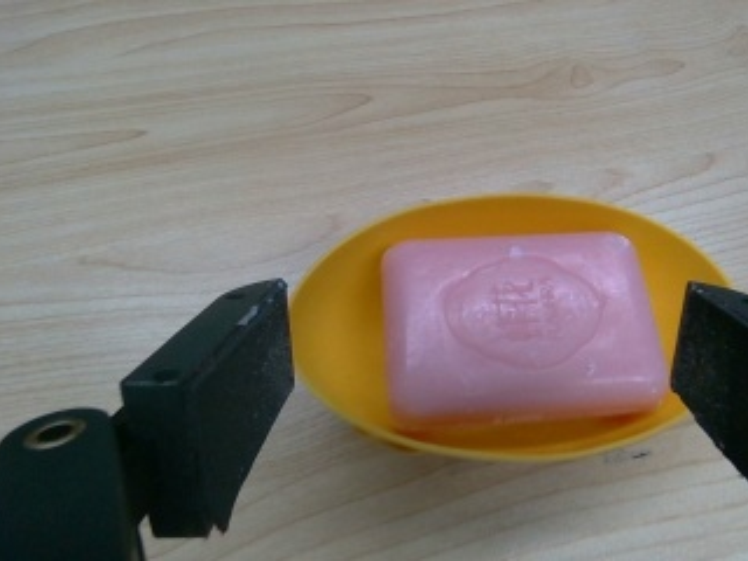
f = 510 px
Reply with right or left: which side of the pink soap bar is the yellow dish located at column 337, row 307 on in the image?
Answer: Left
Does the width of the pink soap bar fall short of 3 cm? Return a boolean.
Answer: False
